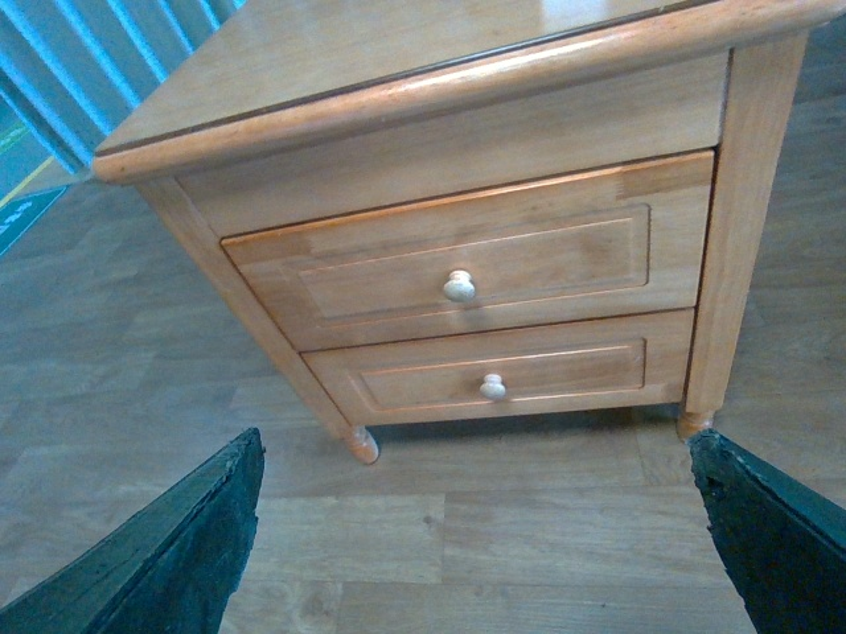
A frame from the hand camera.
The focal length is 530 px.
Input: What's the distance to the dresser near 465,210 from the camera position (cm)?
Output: 38.5 centimetres
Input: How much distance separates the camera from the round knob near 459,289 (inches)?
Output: 16.5 inches
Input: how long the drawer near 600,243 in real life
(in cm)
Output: 36.8 centimetres
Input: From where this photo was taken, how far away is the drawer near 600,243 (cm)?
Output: 39.6 centimetres
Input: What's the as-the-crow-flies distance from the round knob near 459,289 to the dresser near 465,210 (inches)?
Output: 2.6 inches
